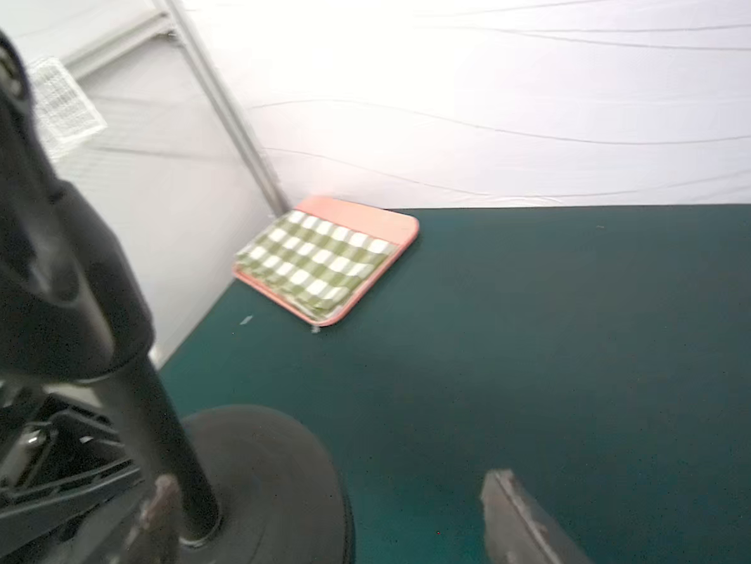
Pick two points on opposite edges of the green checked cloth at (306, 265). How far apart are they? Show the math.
Physical span ≈ 15.3 cm
Edges: (284, 299), (335, 224)
Apparent span = √((335 − 284)² + (299 − 224)²) = 91 px
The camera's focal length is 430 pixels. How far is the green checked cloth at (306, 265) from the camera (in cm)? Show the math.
Depth = focal length × physical span / apparent span = 430 × 15.3 / 91 = 72.3 cm
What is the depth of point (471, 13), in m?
0.480
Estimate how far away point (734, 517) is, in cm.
28.0
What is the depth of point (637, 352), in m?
0.382
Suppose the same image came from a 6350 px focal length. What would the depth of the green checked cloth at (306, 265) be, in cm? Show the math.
Depth = focal length × physical span / apparent span = 6350 × 15.3 / 91 = 1067.6 cm
